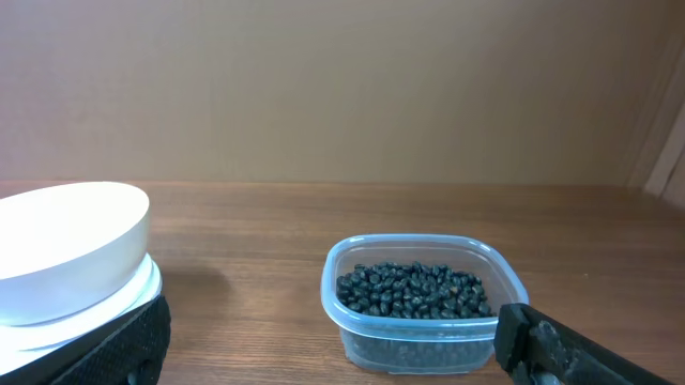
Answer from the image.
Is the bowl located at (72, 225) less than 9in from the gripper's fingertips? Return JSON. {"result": false}
